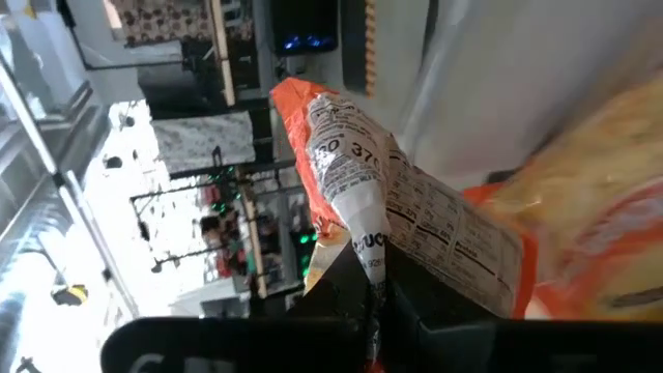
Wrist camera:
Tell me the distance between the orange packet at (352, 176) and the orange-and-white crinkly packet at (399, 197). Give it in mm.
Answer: About 26 mm.
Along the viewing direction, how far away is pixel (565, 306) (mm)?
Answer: About 128 mm.
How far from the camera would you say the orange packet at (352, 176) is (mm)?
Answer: About 93 mm.
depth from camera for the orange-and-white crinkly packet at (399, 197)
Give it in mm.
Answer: About 112 mm.
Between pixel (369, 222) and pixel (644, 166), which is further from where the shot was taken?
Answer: Pixel (644, 166).
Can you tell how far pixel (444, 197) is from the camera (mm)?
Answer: About 124 mm.
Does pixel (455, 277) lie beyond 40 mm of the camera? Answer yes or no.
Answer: Yes.
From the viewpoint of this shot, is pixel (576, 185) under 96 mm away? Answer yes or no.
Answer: No.
